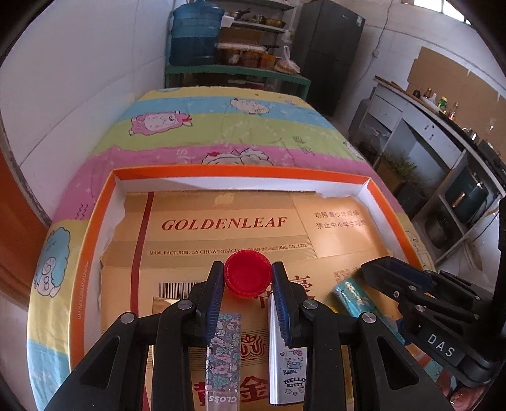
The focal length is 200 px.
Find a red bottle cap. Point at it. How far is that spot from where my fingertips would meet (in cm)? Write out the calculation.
Where the fingertips would meet: at (249, 267), depth ~ 13.1 cm
Red bottle cap: at (248, 270), depth ~ 12.0 cm
Ahead = object depth - fingertip depth = 12.0 - 13.1 = -1.1 cm
Right of the fingertips ~ 0.0 cm
Down from the fingertips ~ -0.1 cm
Straight-line distance = sqrt(ahead**2 + right**2 + down**2) = sqrt((-1.1)**2 + 0.0**2 + (-0.1)**2) = 1.1 cm
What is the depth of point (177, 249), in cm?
14.6
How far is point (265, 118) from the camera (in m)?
0.36
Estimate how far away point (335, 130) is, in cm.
40.4
